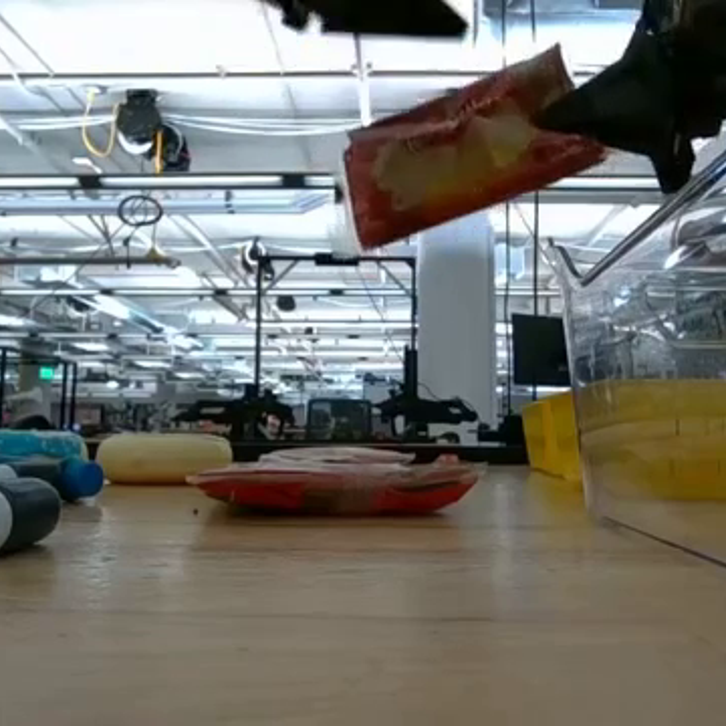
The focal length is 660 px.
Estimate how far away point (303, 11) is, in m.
0.293
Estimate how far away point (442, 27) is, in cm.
35.6
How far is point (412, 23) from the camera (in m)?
0.349
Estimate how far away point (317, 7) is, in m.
0.291
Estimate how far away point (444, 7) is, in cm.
35.1
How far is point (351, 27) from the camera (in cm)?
33.5
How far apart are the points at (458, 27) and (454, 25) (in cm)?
0.3
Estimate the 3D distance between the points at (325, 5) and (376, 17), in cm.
5.7
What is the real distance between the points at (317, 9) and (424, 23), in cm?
8.2
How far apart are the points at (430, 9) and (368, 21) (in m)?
0.036
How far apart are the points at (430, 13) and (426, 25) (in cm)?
0.6
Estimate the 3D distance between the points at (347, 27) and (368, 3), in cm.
1.8
